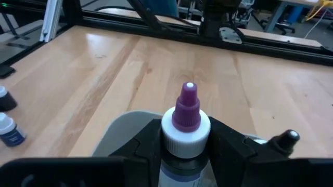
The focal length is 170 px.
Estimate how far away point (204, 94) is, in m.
0.29
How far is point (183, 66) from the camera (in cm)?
35.3
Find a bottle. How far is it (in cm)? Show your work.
Pixel: (186, 124)
Edges: (163, 133), (207, 135)
Apparent size = sqrt((207 - 163)^2 + (135 - 133)^2) = 44 px
Actual size ≈ 2.2 cm
Depth = focal length * actual size / apparent size = 170 * 2.2 / 44 = 8.5 cm
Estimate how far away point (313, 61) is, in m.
0.42
